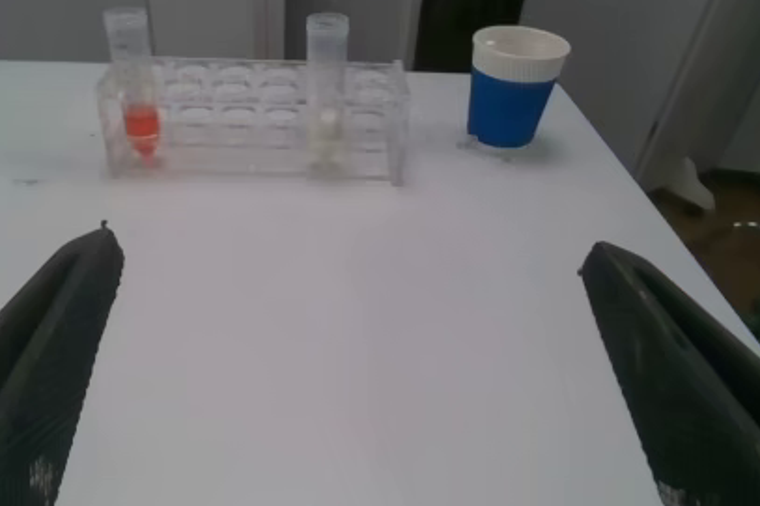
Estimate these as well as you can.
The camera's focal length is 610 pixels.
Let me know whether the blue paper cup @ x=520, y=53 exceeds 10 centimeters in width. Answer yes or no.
no
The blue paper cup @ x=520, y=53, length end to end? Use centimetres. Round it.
10 centimeters
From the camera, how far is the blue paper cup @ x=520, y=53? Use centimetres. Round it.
52 centimeters
